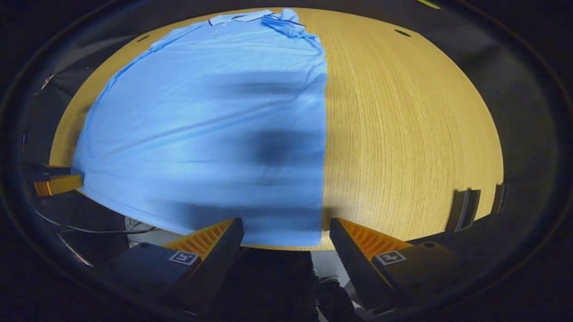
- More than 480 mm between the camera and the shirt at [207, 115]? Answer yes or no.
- no
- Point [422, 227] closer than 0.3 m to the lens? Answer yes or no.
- yes
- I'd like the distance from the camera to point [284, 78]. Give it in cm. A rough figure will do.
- 22 cm.
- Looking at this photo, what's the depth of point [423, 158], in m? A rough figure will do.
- The depth is 0.19 m.
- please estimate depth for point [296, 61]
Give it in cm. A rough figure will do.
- Maybe 23 cm.
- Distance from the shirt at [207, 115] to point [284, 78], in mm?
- About 119 mm.
